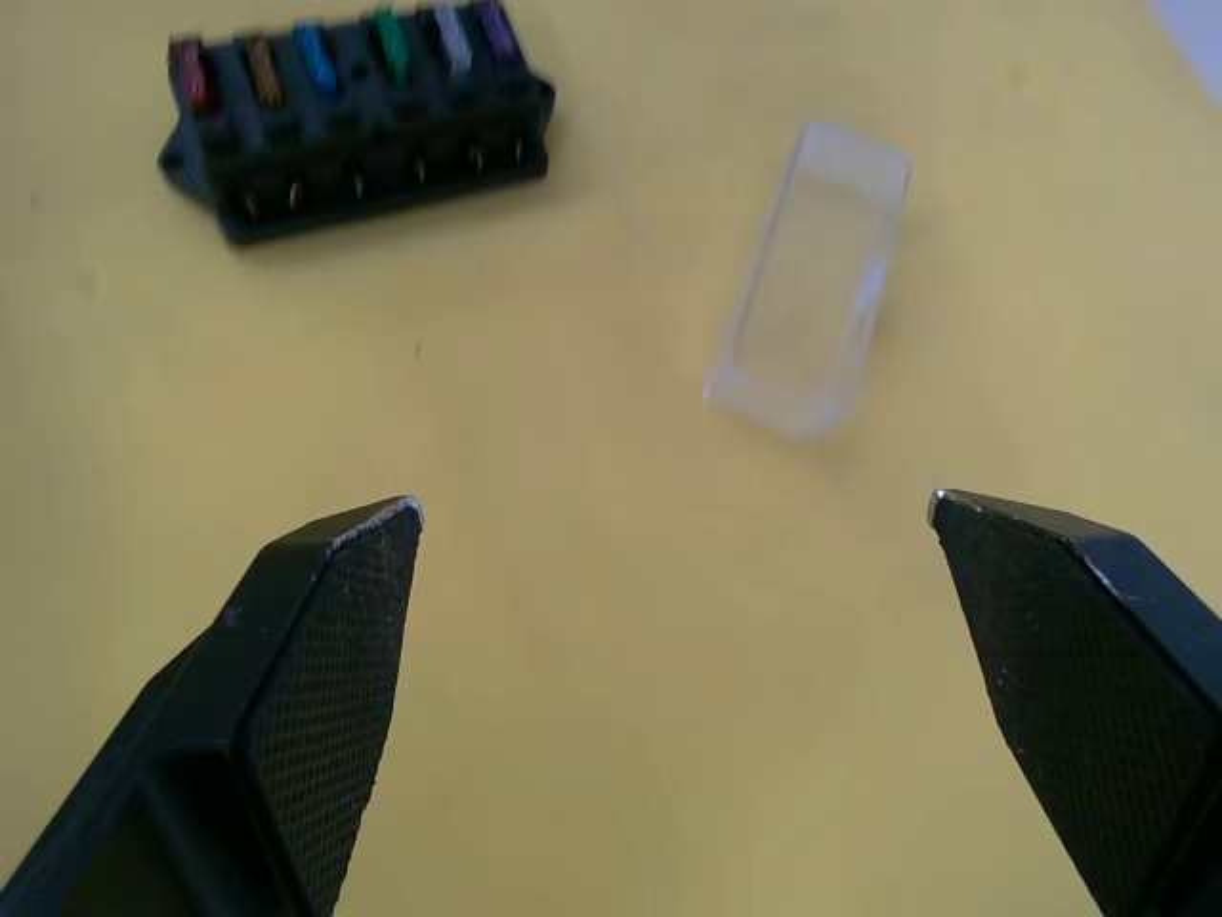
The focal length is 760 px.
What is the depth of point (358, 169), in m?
0.202
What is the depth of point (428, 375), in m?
0.207
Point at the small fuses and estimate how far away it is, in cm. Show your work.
Pixel: (333, 56)
Endpoints: (162, 147), (554, 94)
Size in pixels = √((554 − 162)² + (147 − 94)²) = 396 px
Physical size ≈ 10.6 cm
Depth = focal length × physical size ÷ size in pixels = 760 × 10.6 ÷ 396 = 20.3 cm
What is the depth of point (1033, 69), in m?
0.288
